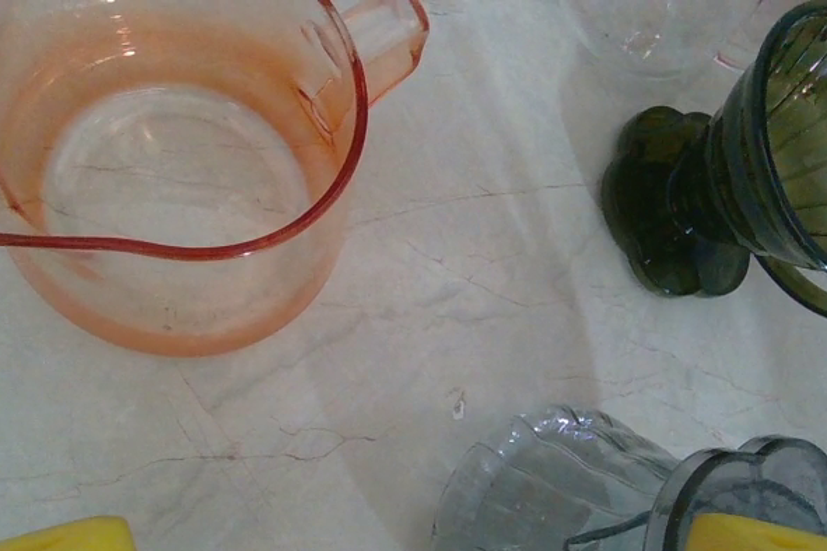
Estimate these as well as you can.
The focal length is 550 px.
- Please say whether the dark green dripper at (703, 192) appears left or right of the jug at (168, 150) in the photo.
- right
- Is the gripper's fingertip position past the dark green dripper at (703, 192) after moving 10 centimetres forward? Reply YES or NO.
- NO
